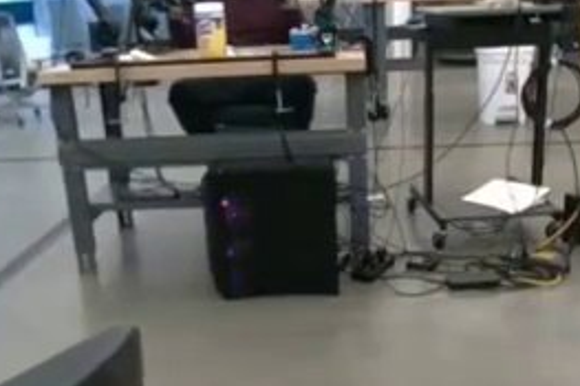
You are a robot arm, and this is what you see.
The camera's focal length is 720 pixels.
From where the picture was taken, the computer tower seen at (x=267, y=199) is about 266.6 cm away.
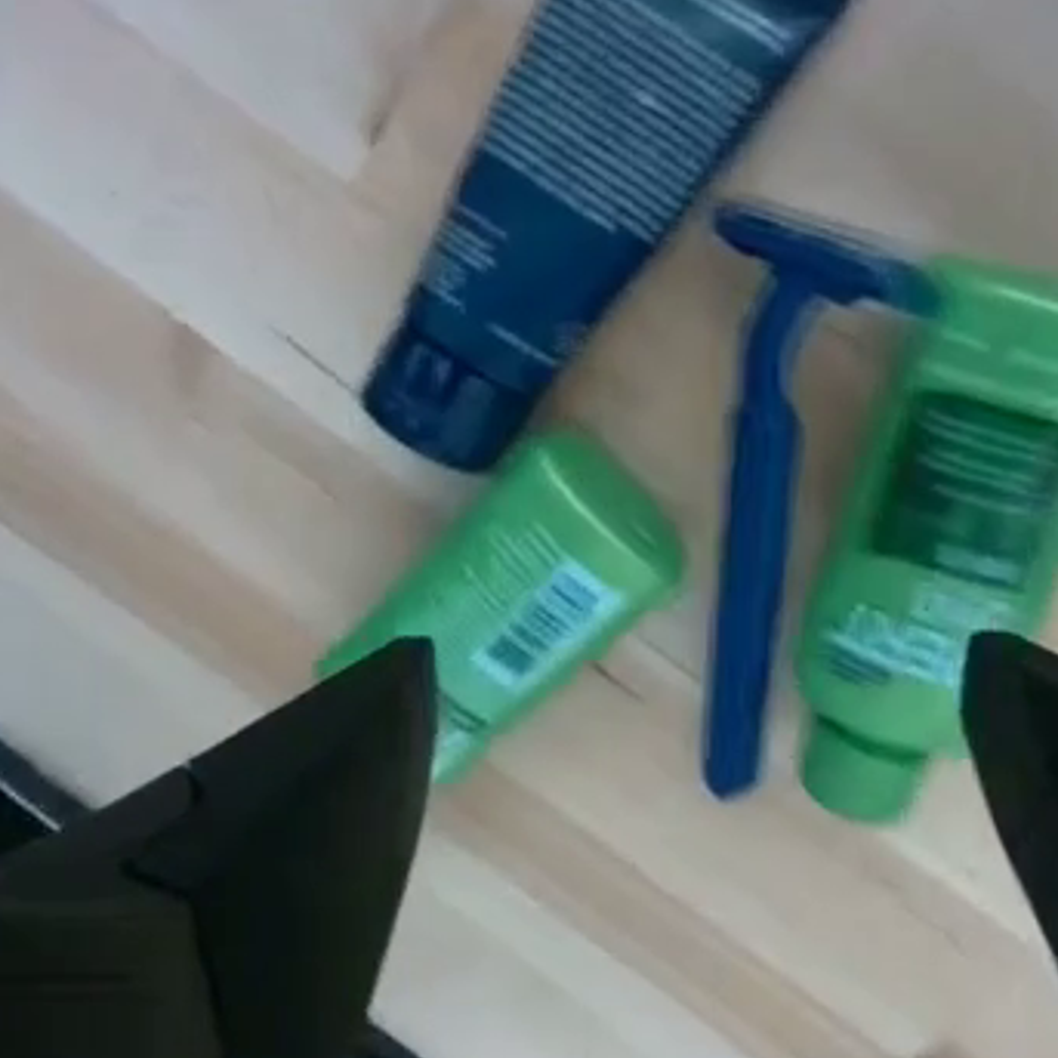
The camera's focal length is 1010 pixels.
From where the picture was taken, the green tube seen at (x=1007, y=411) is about 14.8 cm away.
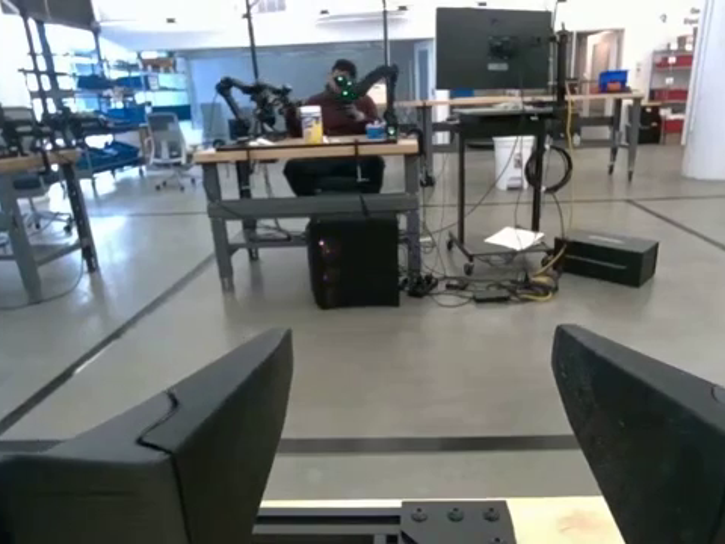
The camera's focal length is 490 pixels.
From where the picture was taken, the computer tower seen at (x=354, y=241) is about 266.6 cm away.
